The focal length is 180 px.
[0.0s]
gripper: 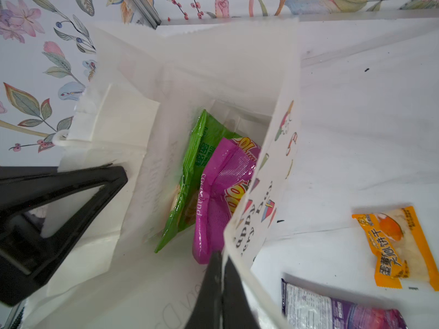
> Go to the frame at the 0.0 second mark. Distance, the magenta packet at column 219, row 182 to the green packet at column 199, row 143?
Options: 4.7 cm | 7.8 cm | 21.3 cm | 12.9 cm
4.7 cm
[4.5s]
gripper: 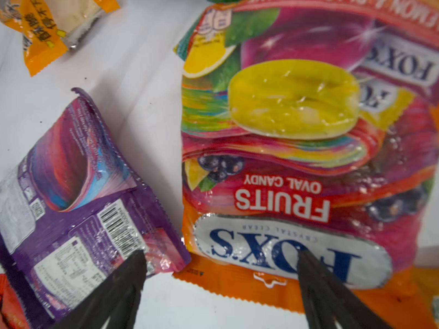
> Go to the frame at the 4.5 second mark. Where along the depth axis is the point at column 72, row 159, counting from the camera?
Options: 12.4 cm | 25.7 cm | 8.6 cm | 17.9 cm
12.4 cm
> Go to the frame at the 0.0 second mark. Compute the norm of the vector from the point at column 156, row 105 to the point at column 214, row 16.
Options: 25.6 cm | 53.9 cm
53.9 cm
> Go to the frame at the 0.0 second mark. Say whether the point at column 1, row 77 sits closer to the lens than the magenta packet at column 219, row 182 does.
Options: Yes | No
No
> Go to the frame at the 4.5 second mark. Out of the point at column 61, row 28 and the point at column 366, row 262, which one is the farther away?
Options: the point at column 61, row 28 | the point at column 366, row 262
the point at column 61, row 28
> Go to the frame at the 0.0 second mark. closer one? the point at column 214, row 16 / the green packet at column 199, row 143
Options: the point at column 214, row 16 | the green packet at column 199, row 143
the green packet at column 199, row 143
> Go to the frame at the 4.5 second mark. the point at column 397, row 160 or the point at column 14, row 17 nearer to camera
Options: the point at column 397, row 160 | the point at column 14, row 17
the point at column 397, row 160
